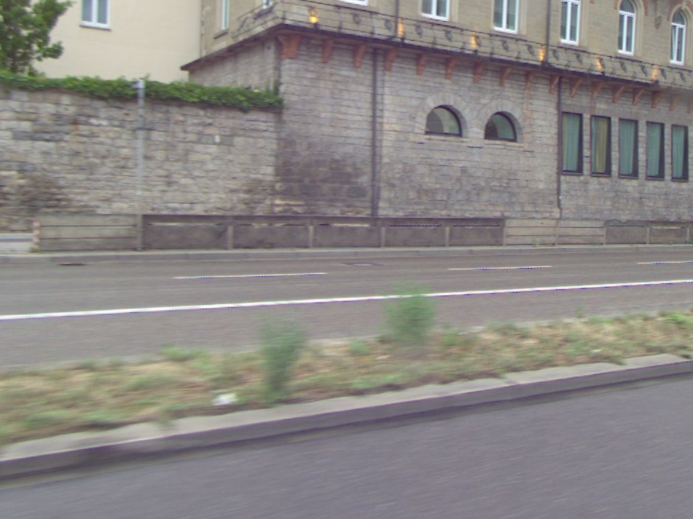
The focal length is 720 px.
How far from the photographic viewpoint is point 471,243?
20.0 metres

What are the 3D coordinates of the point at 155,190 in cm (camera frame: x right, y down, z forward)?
(-533, -188, 2008)

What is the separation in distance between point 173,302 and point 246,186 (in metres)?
12.4

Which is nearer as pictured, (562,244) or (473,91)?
(562,244)

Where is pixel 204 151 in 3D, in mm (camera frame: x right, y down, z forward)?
(-4100, -3003, 20676)

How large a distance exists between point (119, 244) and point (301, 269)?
4.83 meters

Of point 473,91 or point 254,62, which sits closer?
point 254,62

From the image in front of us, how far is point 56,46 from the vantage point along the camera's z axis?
76.6 ft

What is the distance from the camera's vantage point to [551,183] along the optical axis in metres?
27.1

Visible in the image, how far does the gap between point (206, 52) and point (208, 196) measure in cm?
786

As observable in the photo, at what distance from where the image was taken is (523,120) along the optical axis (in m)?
26.0

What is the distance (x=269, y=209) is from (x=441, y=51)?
9.89 metres

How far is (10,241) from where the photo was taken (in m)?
15.6

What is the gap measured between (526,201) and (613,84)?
6.43 meters

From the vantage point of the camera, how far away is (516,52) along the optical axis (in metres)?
25.9

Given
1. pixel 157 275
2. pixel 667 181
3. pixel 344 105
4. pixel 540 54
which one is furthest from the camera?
pixel 667 181

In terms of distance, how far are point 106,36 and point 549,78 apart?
17.6 m

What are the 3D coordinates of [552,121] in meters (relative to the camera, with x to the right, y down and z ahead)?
(7.88, -5.10, 27.00)

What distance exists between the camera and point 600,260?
56.0 ft

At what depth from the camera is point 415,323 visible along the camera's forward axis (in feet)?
21.2

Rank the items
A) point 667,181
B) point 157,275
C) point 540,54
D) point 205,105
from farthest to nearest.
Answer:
point 667,181
point 540,54
point 205,105
point 157,275

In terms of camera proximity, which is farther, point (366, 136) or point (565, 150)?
point (565, 150)

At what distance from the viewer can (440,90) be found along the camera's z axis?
2417 cm
